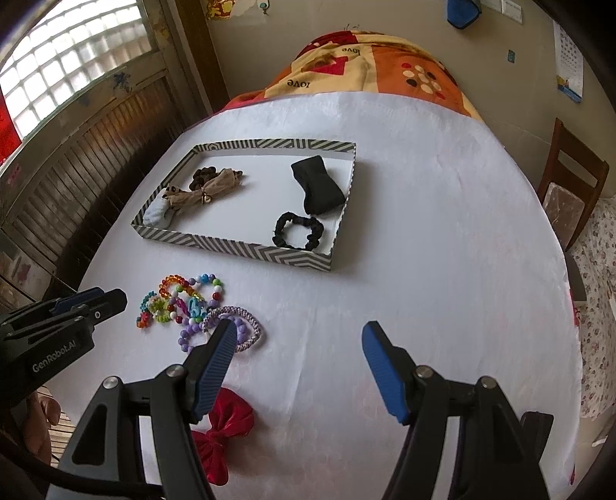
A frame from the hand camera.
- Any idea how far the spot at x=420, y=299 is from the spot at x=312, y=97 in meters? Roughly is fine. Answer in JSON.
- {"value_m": 0.45}
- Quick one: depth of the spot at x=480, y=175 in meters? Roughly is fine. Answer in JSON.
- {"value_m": 0.32}
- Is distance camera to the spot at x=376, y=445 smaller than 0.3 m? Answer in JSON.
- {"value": true}
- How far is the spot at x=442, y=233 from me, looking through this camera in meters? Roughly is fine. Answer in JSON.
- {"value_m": 0.27}
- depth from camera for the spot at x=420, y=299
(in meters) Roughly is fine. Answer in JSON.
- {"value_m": 0.23}
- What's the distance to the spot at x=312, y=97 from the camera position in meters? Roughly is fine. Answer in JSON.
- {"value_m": 0.42}
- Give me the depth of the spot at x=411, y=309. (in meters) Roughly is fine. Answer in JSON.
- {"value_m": 0.23}
